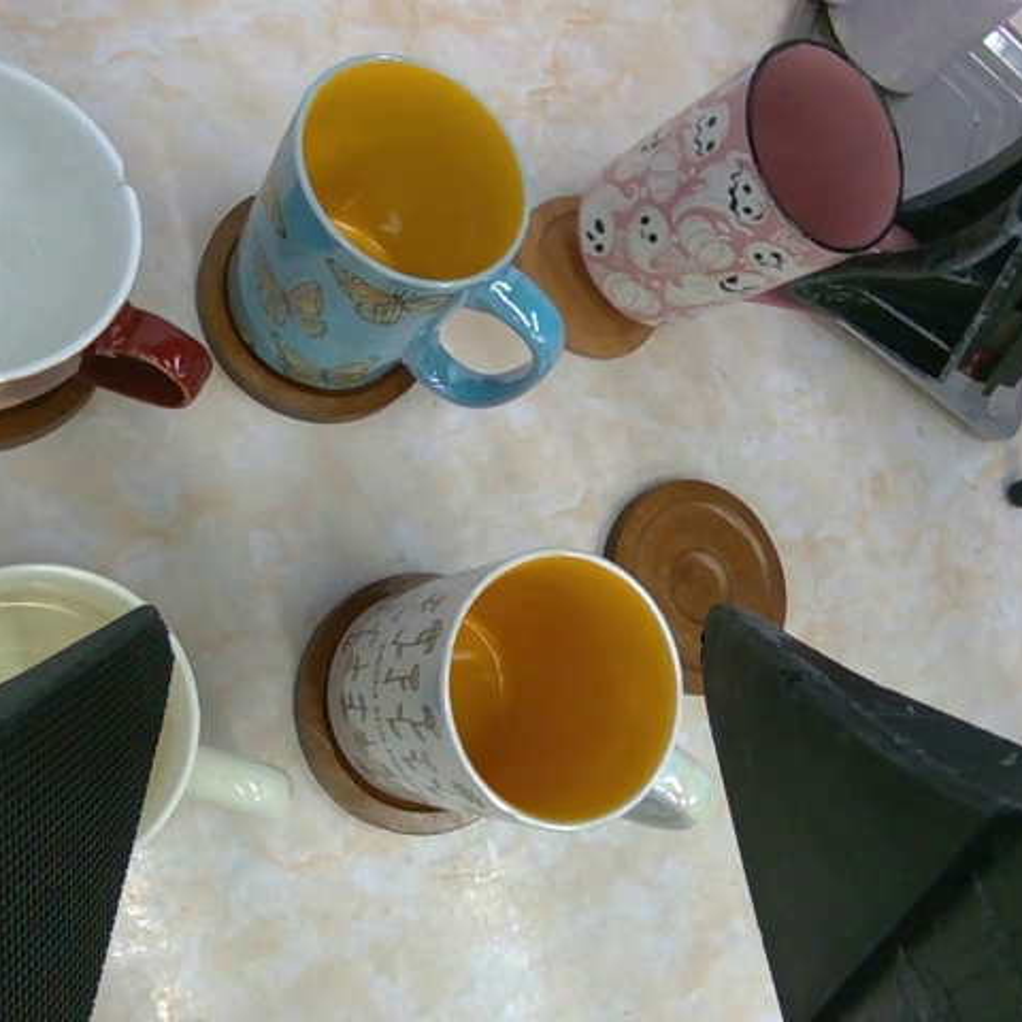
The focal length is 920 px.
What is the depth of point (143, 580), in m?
0.363
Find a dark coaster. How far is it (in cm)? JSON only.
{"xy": [384, 810], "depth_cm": 37.5}
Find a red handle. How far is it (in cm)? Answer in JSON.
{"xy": [145, 360], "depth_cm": 30.2}
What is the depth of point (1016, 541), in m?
0.590
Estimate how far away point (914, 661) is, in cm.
53.0
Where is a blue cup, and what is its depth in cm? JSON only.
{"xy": [384, 228], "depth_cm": 37.1}
